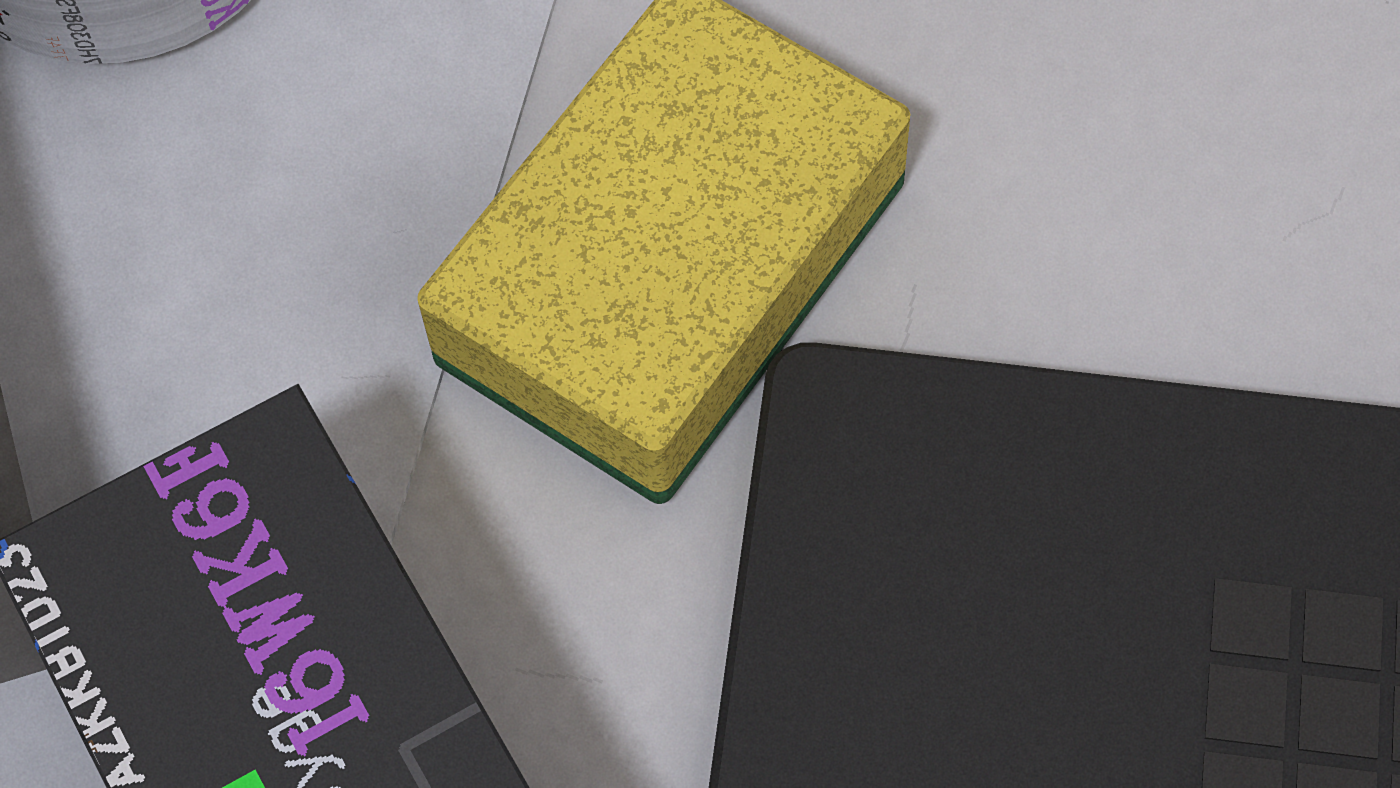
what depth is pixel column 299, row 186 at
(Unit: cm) 62.6 cm
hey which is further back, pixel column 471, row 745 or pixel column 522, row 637 Pixel column 522, row 637
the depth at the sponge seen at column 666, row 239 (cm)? 58.1 cm
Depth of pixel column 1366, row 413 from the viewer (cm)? 58.6 cm
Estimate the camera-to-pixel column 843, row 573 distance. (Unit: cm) 57.4 cm
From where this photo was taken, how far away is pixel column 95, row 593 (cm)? 51.3 cm
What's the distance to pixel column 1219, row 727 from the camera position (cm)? 55.7 cm
